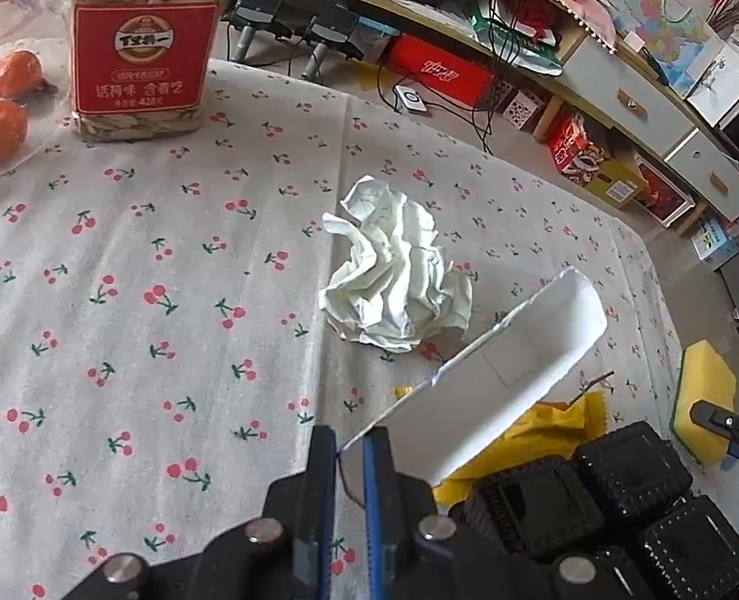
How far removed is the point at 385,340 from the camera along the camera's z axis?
222mm

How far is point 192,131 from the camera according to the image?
272 millimetres

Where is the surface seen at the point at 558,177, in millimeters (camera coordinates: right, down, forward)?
(526, -344, 1162)

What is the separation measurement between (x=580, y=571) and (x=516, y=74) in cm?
130.8

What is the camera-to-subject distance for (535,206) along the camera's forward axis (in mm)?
391

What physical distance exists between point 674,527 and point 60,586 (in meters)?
0.247

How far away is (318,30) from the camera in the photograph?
2.901 feet

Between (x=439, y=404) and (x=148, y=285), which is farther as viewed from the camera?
(x=148, y=285)

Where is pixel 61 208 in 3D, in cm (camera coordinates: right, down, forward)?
(-16.9, -5.4, 20.6)

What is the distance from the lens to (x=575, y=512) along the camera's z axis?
155 millimetres

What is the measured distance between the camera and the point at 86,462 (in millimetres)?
154

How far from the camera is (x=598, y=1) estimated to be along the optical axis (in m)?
0.885

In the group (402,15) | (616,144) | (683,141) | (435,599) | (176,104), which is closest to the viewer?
(435,599)

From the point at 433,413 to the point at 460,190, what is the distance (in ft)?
0.823

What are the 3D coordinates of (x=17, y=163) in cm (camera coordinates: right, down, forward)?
(-21.2, -8.8, 20.7)

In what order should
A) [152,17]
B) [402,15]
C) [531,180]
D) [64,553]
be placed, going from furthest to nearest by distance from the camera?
[402,15] > [531,180] > [152,17] > [64,553]

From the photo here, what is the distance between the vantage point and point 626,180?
3.816 ft

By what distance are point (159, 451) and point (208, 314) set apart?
7.2 cm

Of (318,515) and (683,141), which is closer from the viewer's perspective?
(318,515)

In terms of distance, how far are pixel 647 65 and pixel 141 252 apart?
130.5 centimetres

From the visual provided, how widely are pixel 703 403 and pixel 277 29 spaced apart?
1.068 metres

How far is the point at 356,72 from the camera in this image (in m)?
1.025

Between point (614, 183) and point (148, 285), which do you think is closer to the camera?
point (148, 285)
